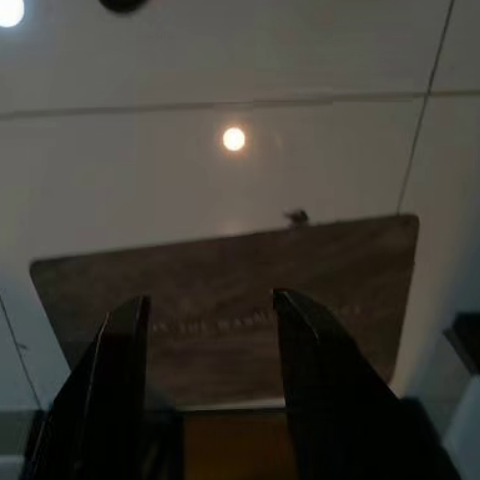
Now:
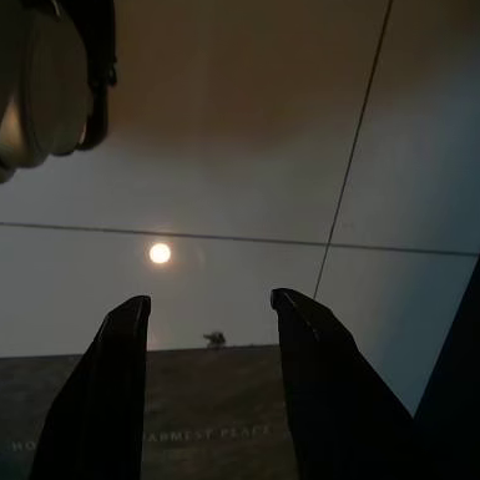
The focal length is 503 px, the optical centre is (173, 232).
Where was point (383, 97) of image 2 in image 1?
out of view
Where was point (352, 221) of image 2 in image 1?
[458, 62]
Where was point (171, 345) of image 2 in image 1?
[251, 228]
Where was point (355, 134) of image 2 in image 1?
out of view
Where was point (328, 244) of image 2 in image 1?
[427, 94]
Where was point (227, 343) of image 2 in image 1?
[310, 221]
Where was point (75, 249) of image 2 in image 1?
[134, 133]
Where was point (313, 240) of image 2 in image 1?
[410, 89]
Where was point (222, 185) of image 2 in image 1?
[294, 36]
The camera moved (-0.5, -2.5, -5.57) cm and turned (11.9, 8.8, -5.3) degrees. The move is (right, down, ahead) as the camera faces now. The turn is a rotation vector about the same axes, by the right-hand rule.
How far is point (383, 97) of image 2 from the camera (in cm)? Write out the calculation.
Match in image 1: out of view, so can't triangulate
Depth by eye ≈ 61.4 cm
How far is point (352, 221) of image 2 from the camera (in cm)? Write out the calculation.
Match in image 1: (458, 62)
Lens distortion: small
Corrected for the turn = (458, 62) rotated by (-11.9, -8.8, 5.3) degrees = (363, 200)
Shift in y = 200 - 221 = -21 px
Pixels from centre = 200 - 232 = -32 px
Depth = (focal length × move down - pixels from centre × move ahead) / shift = (503 × (-2.5) - (-32) × (-5.57)) / (-21) = (-1257.5 - 178.24) / (-21) = -1435.74 / (-21) = 68.4 cm
